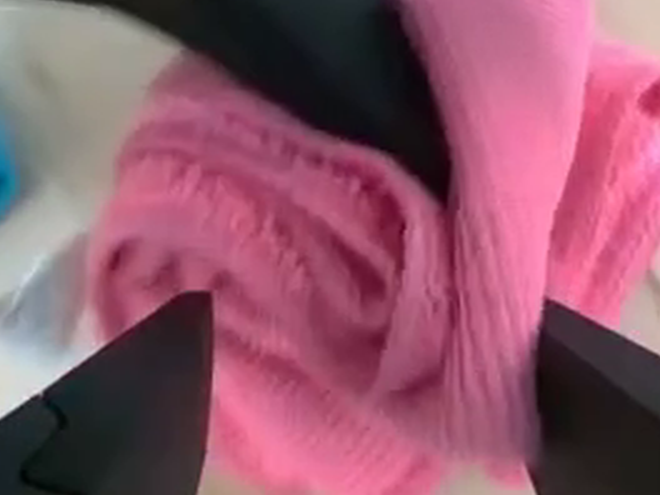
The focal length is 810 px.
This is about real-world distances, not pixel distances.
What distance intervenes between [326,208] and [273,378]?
0.087 ft

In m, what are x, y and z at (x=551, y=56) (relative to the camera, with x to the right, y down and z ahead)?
(0.031, -0.027, 0.114)

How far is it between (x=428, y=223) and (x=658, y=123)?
0.184 ft

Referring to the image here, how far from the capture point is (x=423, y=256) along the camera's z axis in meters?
0.10

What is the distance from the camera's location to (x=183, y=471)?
0.09 meters

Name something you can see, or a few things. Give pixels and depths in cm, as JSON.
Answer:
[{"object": "pink towel", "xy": [463, 231], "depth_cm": 10.3}]

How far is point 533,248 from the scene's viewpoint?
10.3 cm

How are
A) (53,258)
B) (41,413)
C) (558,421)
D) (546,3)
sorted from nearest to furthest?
1. (41,413)
2. (558,421)
3. (546,3)
4. (53,258)

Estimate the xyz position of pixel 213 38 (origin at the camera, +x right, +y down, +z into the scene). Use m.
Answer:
(-0.015, -0.028, 0.105)

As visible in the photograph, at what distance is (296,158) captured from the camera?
0.365 ft

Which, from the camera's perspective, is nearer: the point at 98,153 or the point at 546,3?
the point at 546,3

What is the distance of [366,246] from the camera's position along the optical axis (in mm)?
108

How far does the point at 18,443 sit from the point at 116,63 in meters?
0.11

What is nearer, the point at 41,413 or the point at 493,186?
the point at 41,413

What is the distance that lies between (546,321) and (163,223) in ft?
0.17

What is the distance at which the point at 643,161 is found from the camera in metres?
0.13

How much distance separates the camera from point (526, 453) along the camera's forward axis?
0.10 metres

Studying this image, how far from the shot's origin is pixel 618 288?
133 mm
